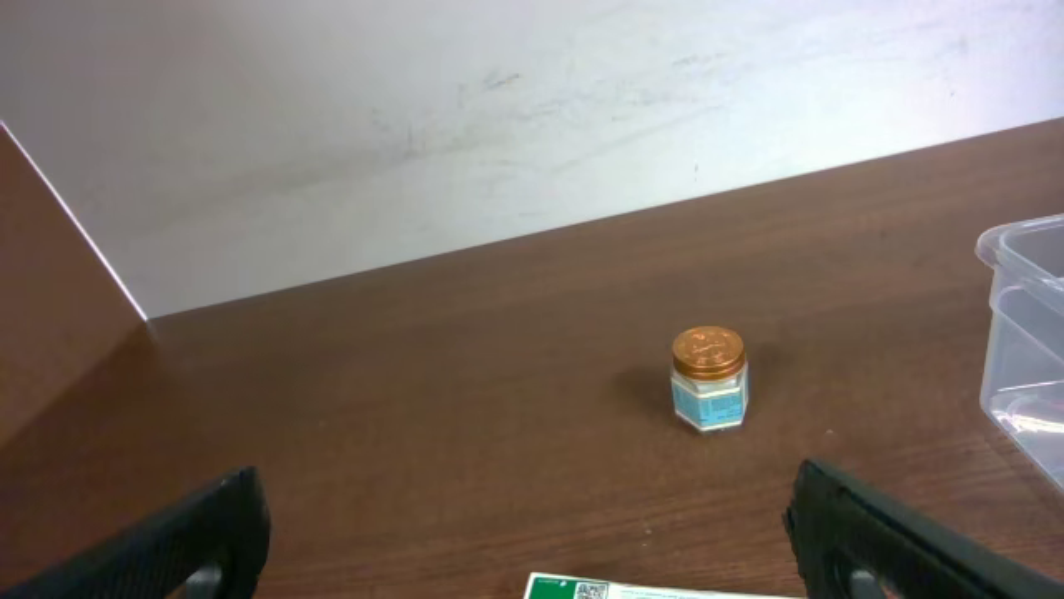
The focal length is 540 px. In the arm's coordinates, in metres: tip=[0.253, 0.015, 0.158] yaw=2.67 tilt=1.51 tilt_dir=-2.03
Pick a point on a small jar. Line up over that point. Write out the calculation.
Small jar: at (710, 398)
Where the gripper would land: below the image
Gap right in the image ~ 0.069 m
Gap up in the image ~ 0.170 m
Image right, in the arm's axes = (cos(yaw), sin(yaw)) = (cos(2.67), sin(2.67)) = (-0.891, 0.454)
Image up, in the arm's axes = (-sin(yaw), cos(yaw)) = (-0.454, -0.891)
Move = gap right * image right + gap up * image up = 0.069 * (-0.891, 0.454) + 0.170 * (-0.454, -0.891) = (-0.139, -0.120) m
New position = tip + move = (0.253, 0.015) + (-0.139, -0.120) = (0.114, -0.105) m
Length of the move = sqrt((-0.139)**2 + (-0.120)**2) = 0.184 m
Lined up before moving (within 0.02 m)? 0.184 >= 0.02, so no
